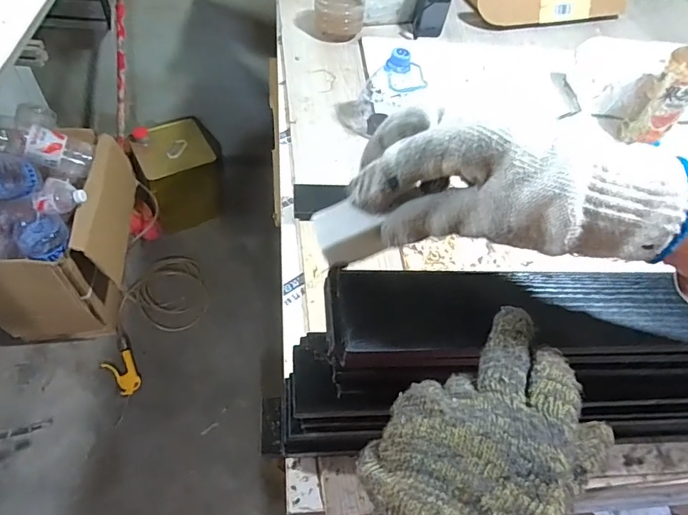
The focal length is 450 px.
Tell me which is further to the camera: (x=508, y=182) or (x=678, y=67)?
(x=678, y=67)

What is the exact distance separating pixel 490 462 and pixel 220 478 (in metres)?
1.220

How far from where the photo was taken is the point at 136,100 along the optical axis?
5.285 feet

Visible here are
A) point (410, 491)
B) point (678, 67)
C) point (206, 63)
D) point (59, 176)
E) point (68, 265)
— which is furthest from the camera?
point (206, 63)

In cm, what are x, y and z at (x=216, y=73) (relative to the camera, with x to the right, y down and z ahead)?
(-45.0, -65.1, 153.8)

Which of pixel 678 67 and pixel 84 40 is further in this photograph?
pixel 84 40

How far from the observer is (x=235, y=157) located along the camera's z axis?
5.667 feet

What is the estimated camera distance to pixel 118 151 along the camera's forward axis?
131.2 centimetres

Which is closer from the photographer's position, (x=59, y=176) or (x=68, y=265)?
(x=68, y=265)

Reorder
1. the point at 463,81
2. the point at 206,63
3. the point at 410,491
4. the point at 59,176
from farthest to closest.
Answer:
1. the point at 206,63
2. the point at 59,176
3. the point at 463,81
4. the point at 410,491

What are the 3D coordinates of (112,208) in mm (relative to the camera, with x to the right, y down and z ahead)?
(-662, -141, 1245)

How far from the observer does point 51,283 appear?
1098mm

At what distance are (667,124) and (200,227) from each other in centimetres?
148.2

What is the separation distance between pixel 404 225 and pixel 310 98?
62.0 centimetres

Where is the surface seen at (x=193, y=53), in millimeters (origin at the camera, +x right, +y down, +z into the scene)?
(-517, -701, 1496)

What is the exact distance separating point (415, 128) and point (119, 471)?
4.450 feet

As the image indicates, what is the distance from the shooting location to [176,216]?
1.692 m

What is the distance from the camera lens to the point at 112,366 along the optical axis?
137.1 centimetres

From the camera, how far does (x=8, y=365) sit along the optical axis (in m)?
1.331

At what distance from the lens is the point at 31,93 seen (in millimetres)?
1436

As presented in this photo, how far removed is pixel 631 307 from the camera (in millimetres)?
309

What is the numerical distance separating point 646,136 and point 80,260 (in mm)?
1242

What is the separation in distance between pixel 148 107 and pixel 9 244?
76.1 centimetres
